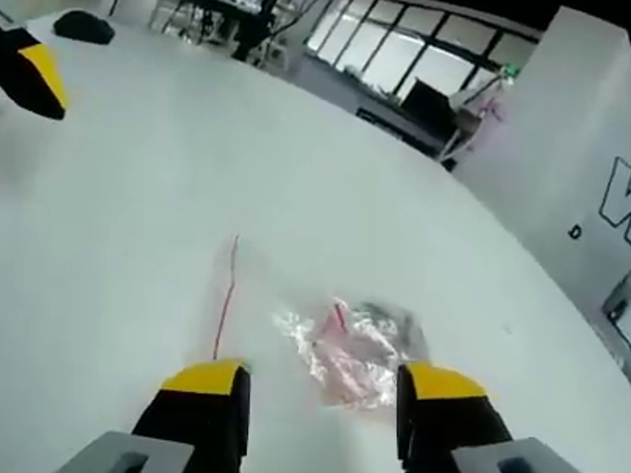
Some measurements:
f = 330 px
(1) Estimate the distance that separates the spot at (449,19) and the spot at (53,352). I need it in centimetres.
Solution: Around 479.3 centimetres.
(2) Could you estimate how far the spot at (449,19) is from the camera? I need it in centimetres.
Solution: About 342.2 centimetres from the camera.
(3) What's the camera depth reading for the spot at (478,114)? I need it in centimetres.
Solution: Somewhere near 229.3 centimetres.
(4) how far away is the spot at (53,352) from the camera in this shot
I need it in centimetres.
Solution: The camera is 8.8 centimetres from the spot at (53,352).
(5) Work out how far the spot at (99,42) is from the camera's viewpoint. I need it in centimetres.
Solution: Approximately 32.6 centimetres.
